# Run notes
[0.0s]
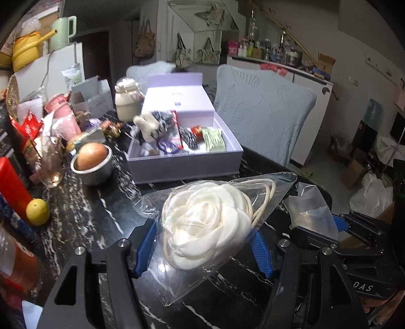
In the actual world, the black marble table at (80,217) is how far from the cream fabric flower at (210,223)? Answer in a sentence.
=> As the crow flies, the black marble table at (80,217) to the cream fabric flower at (210,223) is 10.7 inches.
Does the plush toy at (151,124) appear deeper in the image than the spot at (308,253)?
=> Yes.
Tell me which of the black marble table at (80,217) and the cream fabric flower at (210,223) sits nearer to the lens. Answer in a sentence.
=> Looking at the black marble table at (80,217) and the cream fabric flower at (210,223), what sits nearer the lens is the cream fabric flower.
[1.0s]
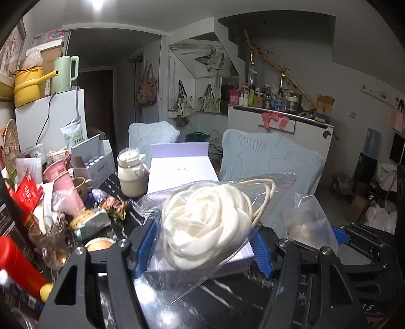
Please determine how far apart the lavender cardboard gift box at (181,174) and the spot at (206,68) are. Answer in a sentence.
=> The segment joining the lavender cardboard gift box at (181,174) and the spot at (206,68) has a length of 93.3 inches.
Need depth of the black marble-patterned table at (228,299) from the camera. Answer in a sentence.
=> The black marble-patterned table at (228,299) has a depth from the camera of 8.4 inches.
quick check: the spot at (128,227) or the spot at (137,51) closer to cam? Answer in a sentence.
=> Of the spot at (128,227) and the spot at (137,51), the one in front from the camera's view is the spot at (128,227).
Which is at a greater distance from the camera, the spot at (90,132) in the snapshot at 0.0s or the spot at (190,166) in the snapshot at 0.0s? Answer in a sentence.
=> Of the pair the spot at (90,132) in the snapshot at 0.0s and the spot at (190,166) in the snapshot at 0.0s, the one farther out is the spot at (90,132) in the snapshot at 0.0s.
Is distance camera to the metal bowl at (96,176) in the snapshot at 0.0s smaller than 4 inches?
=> No.
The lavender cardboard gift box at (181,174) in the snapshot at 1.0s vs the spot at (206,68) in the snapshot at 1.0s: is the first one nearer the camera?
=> Yes.
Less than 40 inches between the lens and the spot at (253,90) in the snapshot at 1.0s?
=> No.
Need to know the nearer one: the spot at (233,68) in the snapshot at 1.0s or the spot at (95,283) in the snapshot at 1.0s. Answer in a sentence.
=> Measured from the camera, the closer of the spot at (233,68) in the snapshot at 1.0s and the spot at (95,283) in the snapshot at 1.0s is the spot at (95,283) in the snapshot at 1.0s.
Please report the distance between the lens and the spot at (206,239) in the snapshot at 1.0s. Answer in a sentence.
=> Along the camera's viewing axis, the spot at (206,239) in the snapshot at 1.0s is 3.1 inches out.
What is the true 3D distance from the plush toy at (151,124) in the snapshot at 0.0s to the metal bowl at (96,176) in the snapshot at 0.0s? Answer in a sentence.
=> distance from the plush toy at (151,124) in the snapshot at 0.0s to the metal bowl at (96,176) in the snapshot at 0.0s is roughly 6.0 inches
